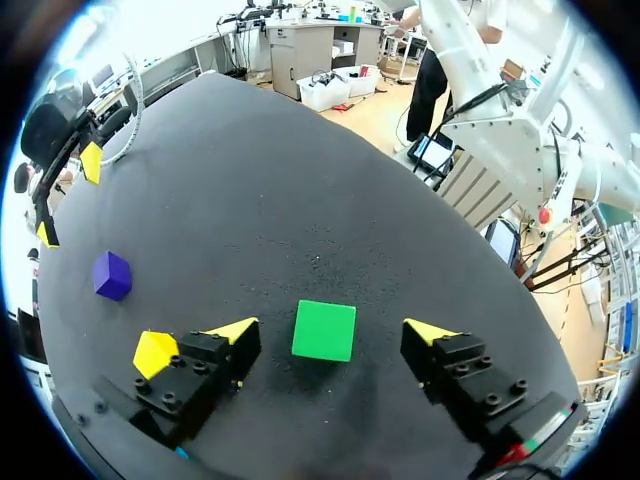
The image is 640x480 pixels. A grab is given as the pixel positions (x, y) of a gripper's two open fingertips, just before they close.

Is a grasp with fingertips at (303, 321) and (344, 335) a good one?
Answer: No

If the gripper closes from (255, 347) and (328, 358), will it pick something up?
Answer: No

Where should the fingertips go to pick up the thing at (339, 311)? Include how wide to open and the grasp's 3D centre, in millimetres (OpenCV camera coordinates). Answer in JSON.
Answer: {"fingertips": [[280, 324], [365, 336]], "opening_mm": 53, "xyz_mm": [-4, 53, 122]}

